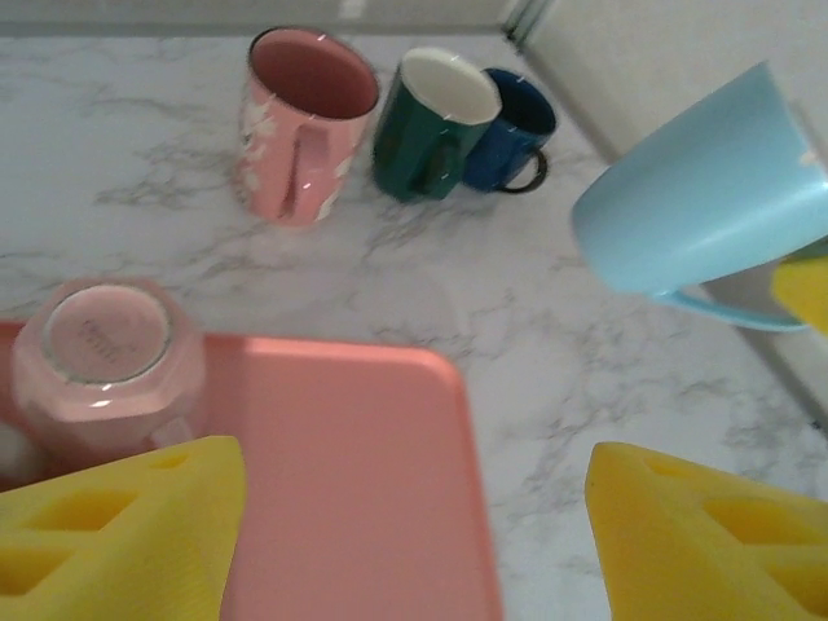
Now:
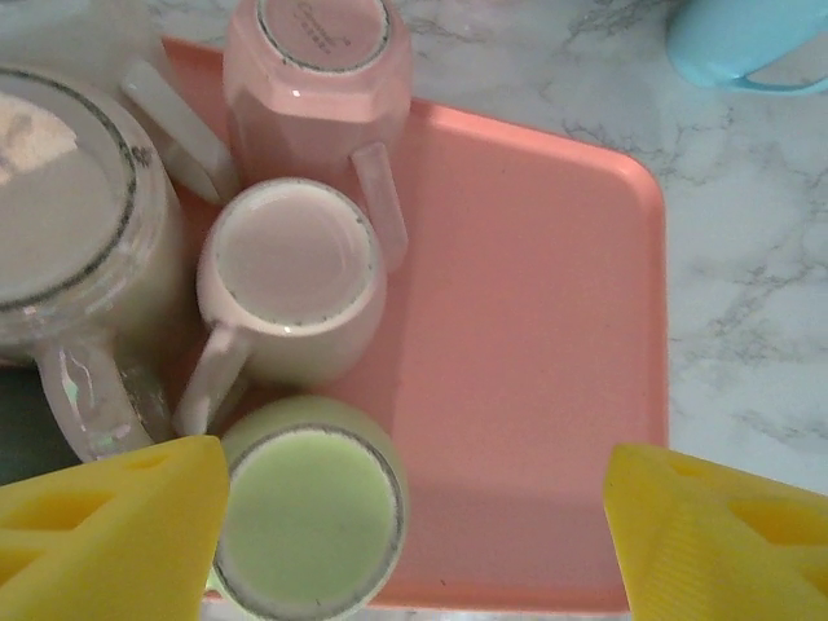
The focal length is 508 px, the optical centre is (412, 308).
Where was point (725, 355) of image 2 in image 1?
[542, 508]
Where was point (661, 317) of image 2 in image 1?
[480, 489]
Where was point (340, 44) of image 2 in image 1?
[125, 353]
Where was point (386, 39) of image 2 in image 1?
[168, 342]
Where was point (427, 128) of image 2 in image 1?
[246, 358]
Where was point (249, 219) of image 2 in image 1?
hidden
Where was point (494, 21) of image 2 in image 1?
[300, 248]
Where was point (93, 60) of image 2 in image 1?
out of view
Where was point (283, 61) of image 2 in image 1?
[67, 383]
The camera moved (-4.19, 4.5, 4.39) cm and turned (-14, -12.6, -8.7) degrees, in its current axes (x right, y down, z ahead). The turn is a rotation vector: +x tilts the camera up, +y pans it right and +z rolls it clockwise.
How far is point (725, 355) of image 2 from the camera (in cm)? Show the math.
In image 1: (542, 508)
Lens distortion: small
Corrected for the turn = (542, 508) rotated by (14, 12.6, 8.7) degrees = (632, 410)
Disparity in x = 632 - 725 = -93 px
Pixels from centre = 632 - 412 = 220 px
Depth = (focal length * move right - pixels from centre * move ahead) / disparity = (508 * (-4.19) - 220 * 4.39) / (-93) = (-2128.52 - 965.8) / (-93) = -3094.32 / (-93) = 33.3 cm
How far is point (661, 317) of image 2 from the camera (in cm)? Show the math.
In image 1: (480, 489)
Lens distortion: small
Corrected for the turn = (480, 489) rotated by (14, 12.6, 8.7) degrees = (572, 380)
Disparity in x = 572 - 661 = -89 px
Pixels from centre = 572 - 412 = 160 px
Depth = (focal length * move right - pixels from centre * move ahead) / disparity = (508 * (-4.19) - 160 * 4.39) / (-89) = (-2128.52 - 702.4) / (-89) = -2830.92 / (-89) = 31.8 cm
